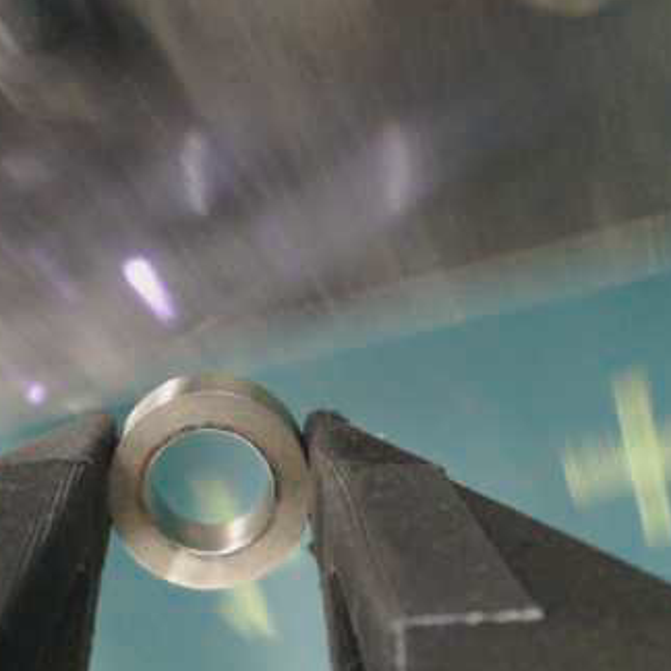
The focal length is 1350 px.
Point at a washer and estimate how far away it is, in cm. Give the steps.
Location: (185, 551)
Opposite edges: (210, 375), (210, 589)
Apparent span = 589 - 375 = 214 px
Real span ≈ 2.6 cm
Distance = focal length × real span / apparent span = 1350 × 2.6 / 214 = 16.4 cm
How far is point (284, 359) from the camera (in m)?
0.225
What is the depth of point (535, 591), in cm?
9.6
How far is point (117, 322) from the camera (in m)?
0.210
